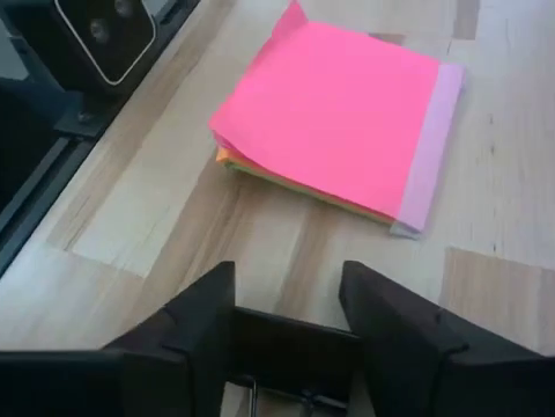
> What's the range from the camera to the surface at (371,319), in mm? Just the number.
85
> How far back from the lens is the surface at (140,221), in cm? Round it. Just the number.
11
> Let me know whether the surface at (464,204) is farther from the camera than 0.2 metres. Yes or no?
no
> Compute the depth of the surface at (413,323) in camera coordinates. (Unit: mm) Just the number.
70
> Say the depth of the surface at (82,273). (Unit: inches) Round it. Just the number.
4
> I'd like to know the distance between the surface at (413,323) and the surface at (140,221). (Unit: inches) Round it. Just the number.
3
